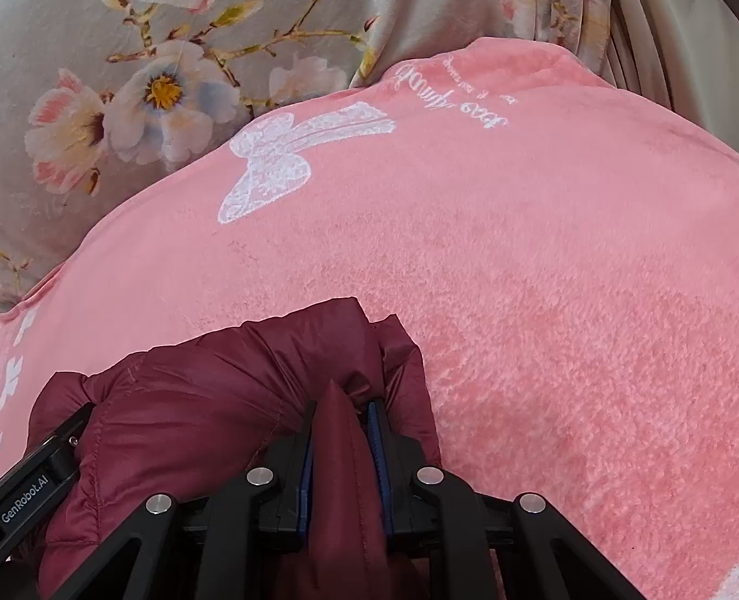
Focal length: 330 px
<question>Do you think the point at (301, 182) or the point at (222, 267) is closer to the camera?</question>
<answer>the point at (222, 267)</answer>
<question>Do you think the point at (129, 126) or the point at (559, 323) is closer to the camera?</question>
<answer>the point at (559, 323)</answer>
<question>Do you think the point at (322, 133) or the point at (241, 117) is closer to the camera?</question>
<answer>the point at (322, 133)</answer>
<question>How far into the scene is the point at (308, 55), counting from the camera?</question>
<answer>0.41 meters</answer>
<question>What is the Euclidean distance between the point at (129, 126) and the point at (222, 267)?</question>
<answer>0.37 meters</answer>
